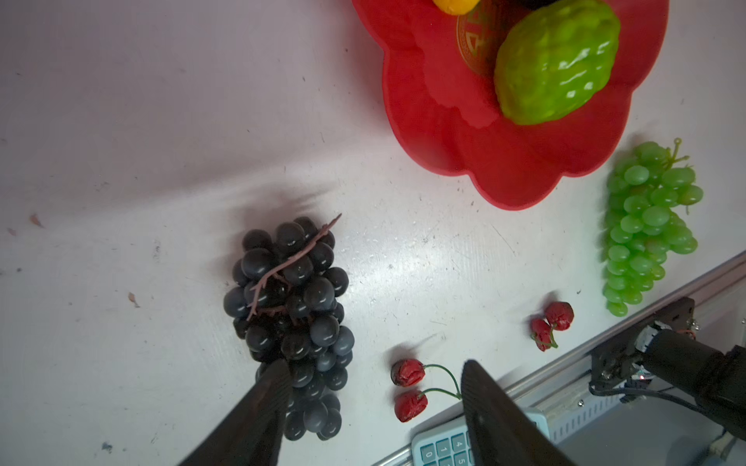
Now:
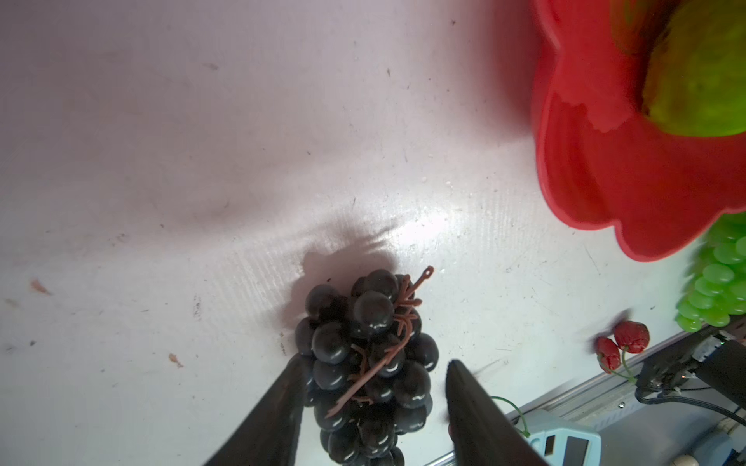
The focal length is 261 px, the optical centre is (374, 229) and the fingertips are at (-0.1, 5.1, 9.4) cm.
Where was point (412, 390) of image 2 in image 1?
[317, 295]
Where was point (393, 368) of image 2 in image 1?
[301, 275]
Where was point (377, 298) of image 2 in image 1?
[291, 223]
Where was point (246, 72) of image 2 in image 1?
[204, 75]
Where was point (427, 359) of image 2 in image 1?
[337, 282]
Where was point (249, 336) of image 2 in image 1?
[199, 282]
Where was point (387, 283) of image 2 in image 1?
[306, 223]
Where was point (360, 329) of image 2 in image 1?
[282, 254]
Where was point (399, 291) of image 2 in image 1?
[316, 232]
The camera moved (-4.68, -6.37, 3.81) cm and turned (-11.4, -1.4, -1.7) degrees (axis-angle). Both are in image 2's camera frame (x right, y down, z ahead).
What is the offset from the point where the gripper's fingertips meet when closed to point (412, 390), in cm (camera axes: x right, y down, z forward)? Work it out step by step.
In image 1: (317, 295)
Lens distortion: small
With the camera's turn undone = (317, 295) rotated by (11.4, 1.4, 1.7) degrees = (324, 240)
Shift in y = 240 - 390 = -150 px
Pixels from centre = 240 - 229 = 11 px
Depth = (focal length × move down - pixels from centre × move ahead) / shift = (261 × (-6.37) - 11 × 3.81) / (-150) = (-1662.57 - 41.91) / (-150) = -1704.48 / (-150) = 11.4 cm
Right of the camera ≈ 1.6 cm
Down from the camera ≈ 6.6 cm
From the fingertips = (right, down, depth) - fingertips = (1.6, 6.6, 11.4) - (-0.1, 5.1, 9.4) = (1.7, 1.5, 2.0) cm
Is that point where the fingertips would close? no
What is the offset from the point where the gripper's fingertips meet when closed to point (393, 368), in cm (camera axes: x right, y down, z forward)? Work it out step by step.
In image 1: (301, 275)
Lens distortion: small
With the camera's turn undone = (301, 275) rotated by (11.4, 1.4, 1.7) degrees = (308, 220)
Shift in y = 220 - 368 = -148 px
Pixels from centre = 220 - 229 = -9 px
Depth = (focal length × move down - pixels from centre × move ahead) / shift = (261 × (-6.37) - (-9) × 3.81) / (-148) = (-1662.57 - (-34.29)) / (-148) = -1628.28 / (-148) = 11.0 cm
Right of the camera ≈ 0.8 cm
Down from the camera ≈ 5.5 cm
From the fingertips = (right, down, depth) - fingertips = (0.8, 5.5, 11.0) - (-0.1, 5.1, 9.4) = (0.9, 0.4, 1.6) cm
Is that point where the fingertips would close? maybe
